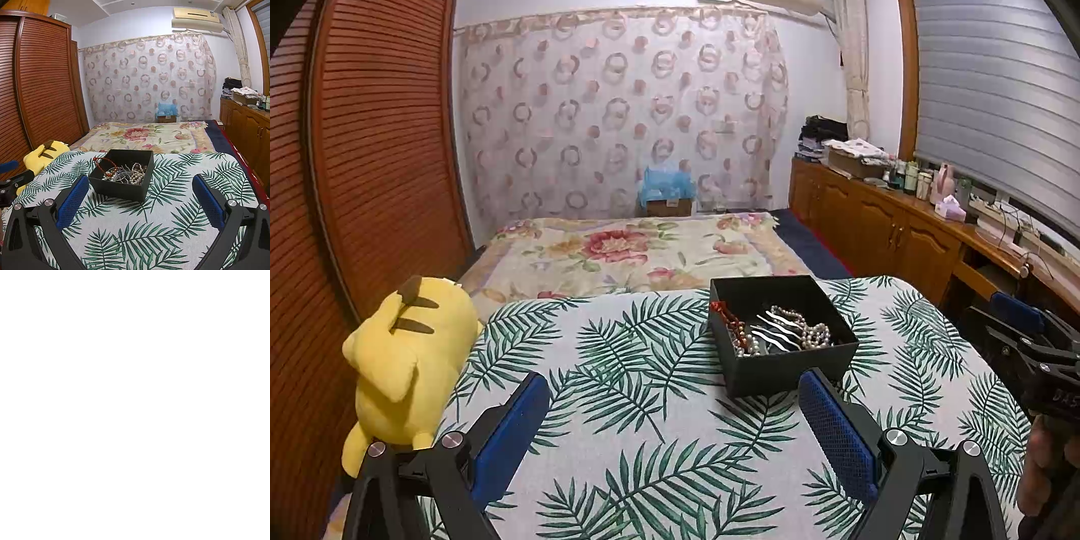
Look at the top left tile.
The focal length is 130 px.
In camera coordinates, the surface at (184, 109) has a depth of 7 ft.
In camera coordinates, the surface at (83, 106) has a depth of 7 ft.
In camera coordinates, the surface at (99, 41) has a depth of 6 ft.
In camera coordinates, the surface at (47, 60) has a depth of 3 ft.
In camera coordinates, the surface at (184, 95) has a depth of 6 ft.
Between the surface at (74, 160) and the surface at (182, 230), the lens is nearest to the surface at (182, 230).
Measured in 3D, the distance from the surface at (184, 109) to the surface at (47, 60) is 7 ft.
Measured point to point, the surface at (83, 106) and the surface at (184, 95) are 6 ft apart.
